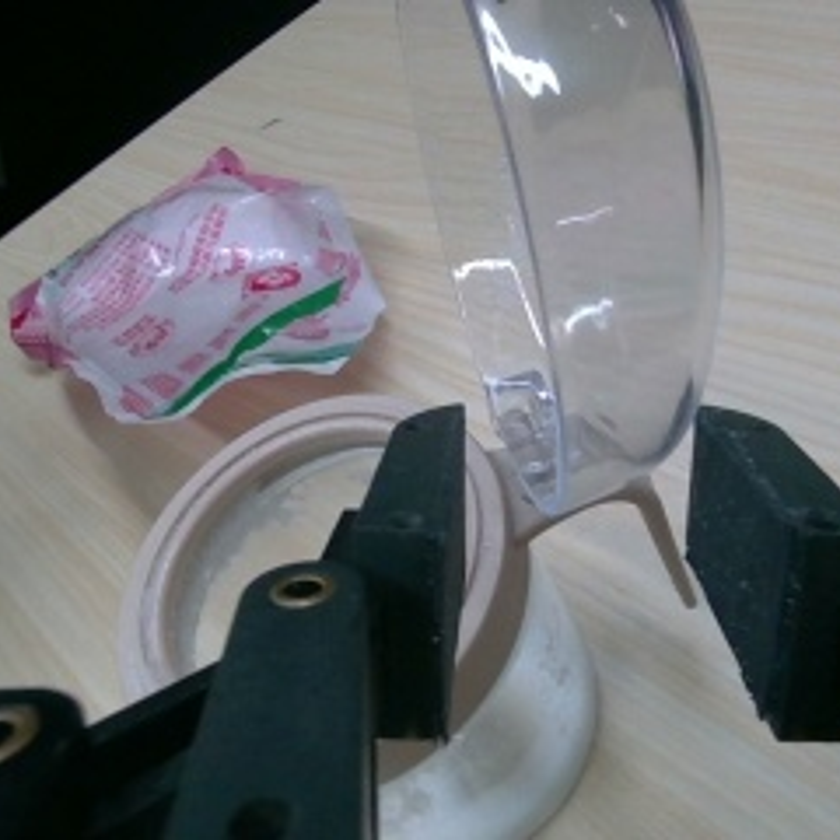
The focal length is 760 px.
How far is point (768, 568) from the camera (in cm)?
7.8
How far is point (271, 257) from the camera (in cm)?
30.1
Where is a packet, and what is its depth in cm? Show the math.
Pixel: (201, 281)
Edge pixels: (96, 388), (342, 215)
Size in pixels = √((342 − 96)² + (388 − 215)²) = 301 px
Physical size ≈ 11.2 cm
Distance from the camera = focal length × physical size / size in pixels = 760 × 11.2 / 301 = 28.3 cm
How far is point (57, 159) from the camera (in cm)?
61.8
